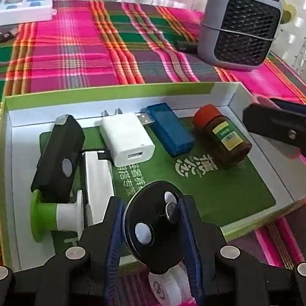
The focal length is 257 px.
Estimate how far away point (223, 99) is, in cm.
27.7
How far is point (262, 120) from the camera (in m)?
0.14
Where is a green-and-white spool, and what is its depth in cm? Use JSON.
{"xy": [53, 216], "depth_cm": 13.8}
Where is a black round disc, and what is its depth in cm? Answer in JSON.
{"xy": [153, 229], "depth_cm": 11.0}
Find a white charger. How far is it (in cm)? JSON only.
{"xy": [126, 143], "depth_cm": 19.3}
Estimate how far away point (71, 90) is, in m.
0.20
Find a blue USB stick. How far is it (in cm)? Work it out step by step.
Position in the image: (172, 129)
Endpoints: (149, 105), (186, 152)
Span in pixels = √((186 - 149)² + (152 - 105)²) = 60 px
Physical span ≈ 5.5 cm
Depth = focal length · physical span / span in pixels = 257 · 5.5 / 60 = 23.6 cm
